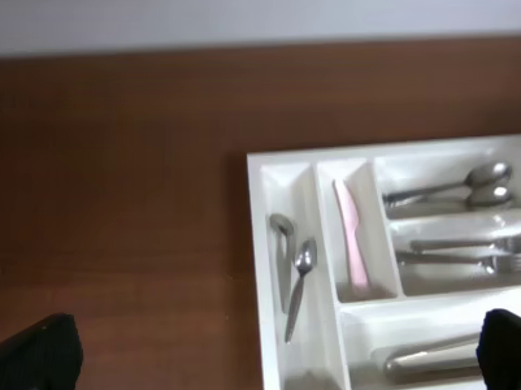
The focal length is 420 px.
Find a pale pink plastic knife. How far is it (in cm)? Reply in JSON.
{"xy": [350, 215], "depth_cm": 60.7}
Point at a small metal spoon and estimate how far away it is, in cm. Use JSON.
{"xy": [283, 226], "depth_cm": 59.7}
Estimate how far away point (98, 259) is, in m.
0.573
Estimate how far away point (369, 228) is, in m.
0.580
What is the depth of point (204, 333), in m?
0.533
